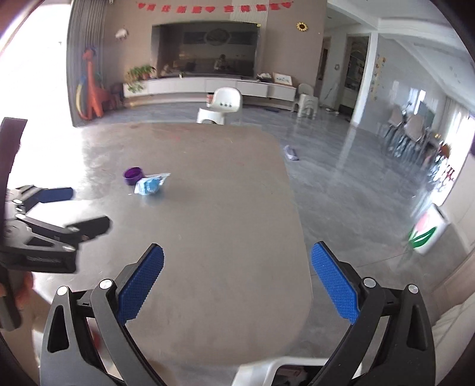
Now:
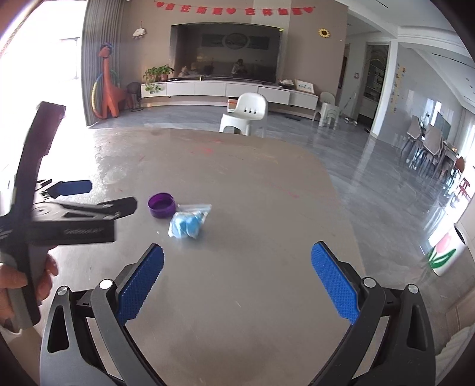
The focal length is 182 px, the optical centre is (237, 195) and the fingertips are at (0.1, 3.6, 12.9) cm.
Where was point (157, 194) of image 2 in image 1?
[132, 168]
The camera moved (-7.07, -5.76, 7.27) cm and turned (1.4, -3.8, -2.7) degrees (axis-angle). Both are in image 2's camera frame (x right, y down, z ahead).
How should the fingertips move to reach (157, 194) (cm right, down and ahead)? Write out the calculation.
Match in image 1: (132, 168)
Lens distortion: too large to triangulate
Estimated depth ≈ 29.5 cm
Right of the camera ≈ -14.0 cm
Down from the camera ≈ 0.0 cm
From the fingertips = (right, down, depth) - fingertips = (-14.0, 0.0, 29.5) - (0.1, 3.6, 12.9) = (-14.1, -3.6, 16.6) cm
Would the fingertips close on that exact spot? no
